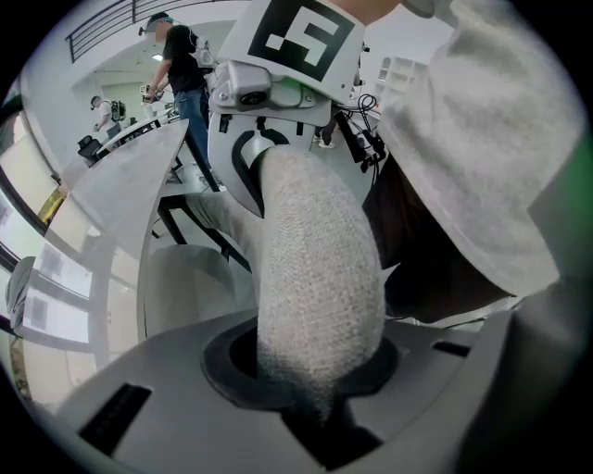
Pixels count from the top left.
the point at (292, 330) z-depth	104 millimeters
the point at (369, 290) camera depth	105 millimeters
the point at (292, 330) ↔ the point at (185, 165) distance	2361 millimeters
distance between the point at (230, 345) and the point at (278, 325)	54 millimeters
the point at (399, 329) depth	105 millimeters
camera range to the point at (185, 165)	1531 millimeters
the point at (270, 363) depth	103 millimeters
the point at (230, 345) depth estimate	103 millimeters
